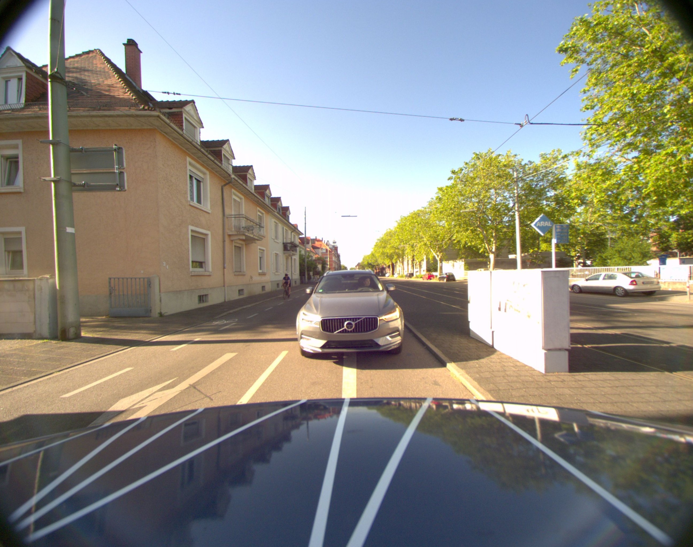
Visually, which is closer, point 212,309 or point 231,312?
point 231,312

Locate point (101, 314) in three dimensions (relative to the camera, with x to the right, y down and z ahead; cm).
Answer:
(-934, 145, 922)

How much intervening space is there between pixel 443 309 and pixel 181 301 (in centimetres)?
1102

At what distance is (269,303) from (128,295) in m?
6.75

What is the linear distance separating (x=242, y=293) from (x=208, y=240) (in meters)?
4.99

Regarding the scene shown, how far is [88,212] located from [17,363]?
22.4 feet

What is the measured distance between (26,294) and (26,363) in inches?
79.8

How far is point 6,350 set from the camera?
5505 mm

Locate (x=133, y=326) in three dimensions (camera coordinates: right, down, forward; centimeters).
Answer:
(-720, 168, 816)

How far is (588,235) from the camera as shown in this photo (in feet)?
158

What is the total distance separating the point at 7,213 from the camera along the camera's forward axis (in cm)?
922

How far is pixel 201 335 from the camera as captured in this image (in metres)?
7.30

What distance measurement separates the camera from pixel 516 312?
3.67 meters

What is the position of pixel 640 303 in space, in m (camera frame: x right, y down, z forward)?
(13.91, 1.29, 11.56)

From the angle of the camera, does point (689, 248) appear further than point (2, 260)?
Yes

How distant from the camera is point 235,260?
52.4ft

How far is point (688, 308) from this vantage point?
9.86 m

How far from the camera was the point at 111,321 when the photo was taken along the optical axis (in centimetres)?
885

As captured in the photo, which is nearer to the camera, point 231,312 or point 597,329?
point 597,329

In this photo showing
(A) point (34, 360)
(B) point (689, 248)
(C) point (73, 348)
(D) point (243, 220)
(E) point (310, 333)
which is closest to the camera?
(E) point (310, 333)

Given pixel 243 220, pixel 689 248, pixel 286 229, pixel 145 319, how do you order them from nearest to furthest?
pixel 145 319
pixel 243 220
pixel 286 229
pixel 689 248

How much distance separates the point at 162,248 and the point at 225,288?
190 inches

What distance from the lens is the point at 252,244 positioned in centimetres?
1723
